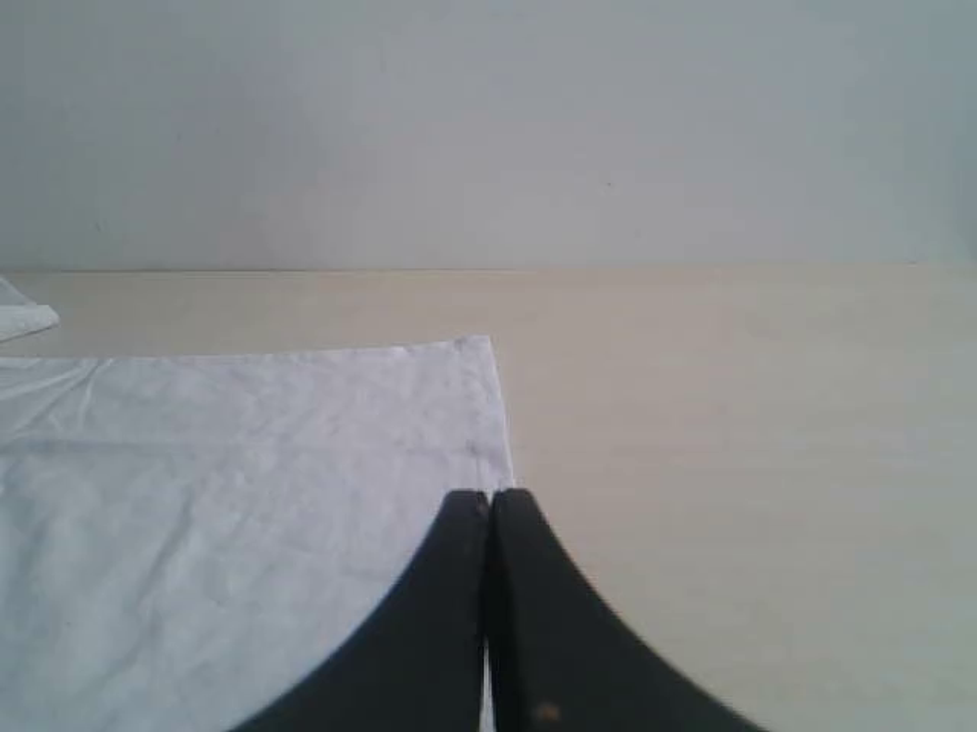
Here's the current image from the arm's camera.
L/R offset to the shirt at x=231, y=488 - Left: 13.4 centimeters.
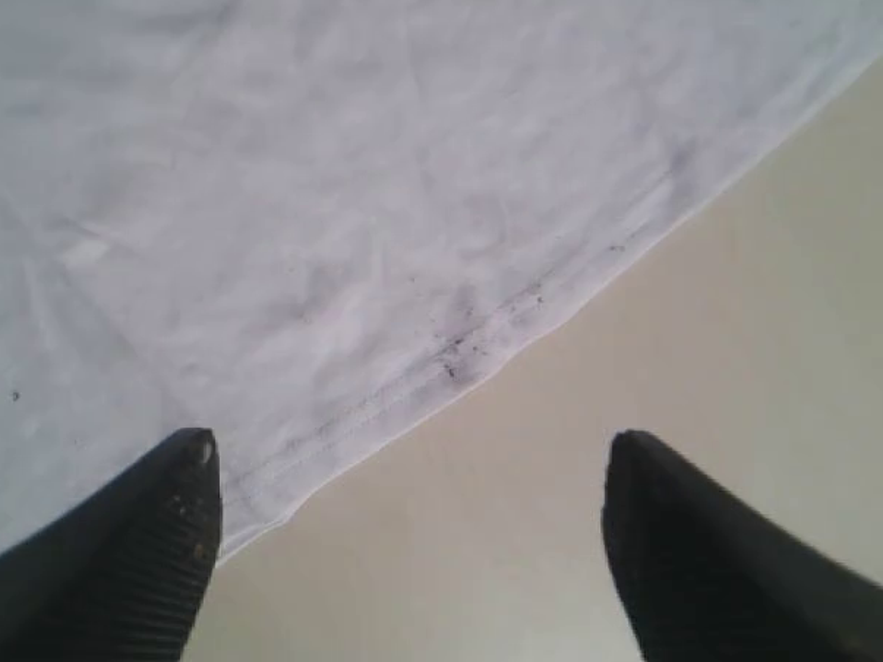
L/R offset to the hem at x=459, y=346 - Right: 2.2 centimeters.
